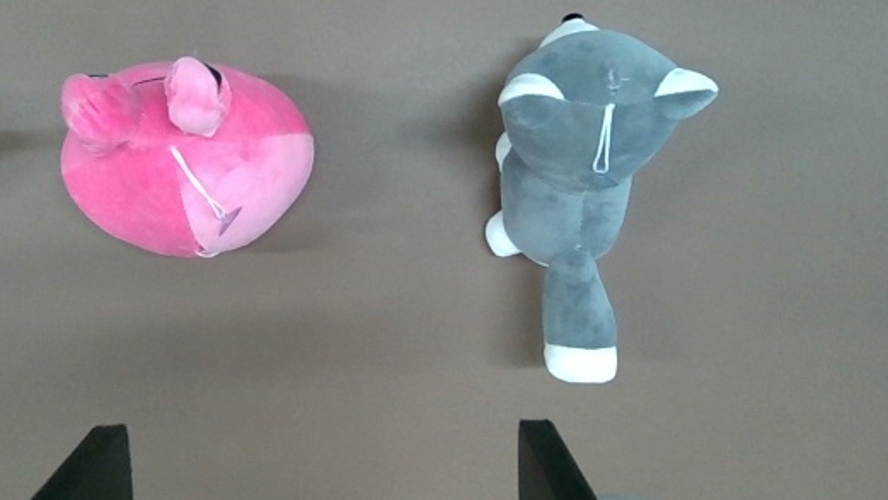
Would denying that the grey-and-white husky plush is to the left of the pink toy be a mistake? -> No.
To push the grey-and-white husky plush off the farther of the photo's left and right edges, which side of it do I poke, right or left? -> Right.
